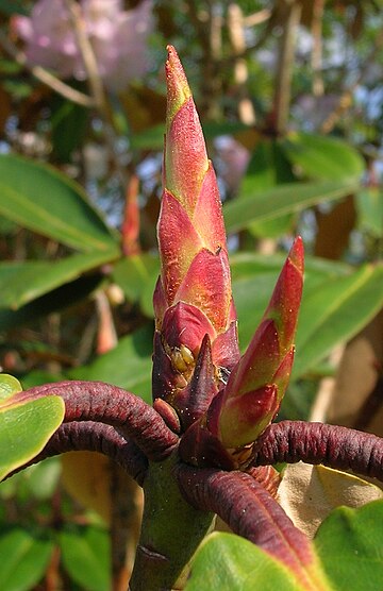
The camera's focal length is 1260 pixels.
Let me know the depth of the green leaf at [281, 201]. 18.3 inches
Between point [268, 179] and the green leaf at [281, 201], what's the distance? 7.4 inches
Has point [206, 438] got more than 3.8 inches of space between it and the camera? yes
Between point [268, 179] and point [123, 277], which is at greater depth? point [268, 179]
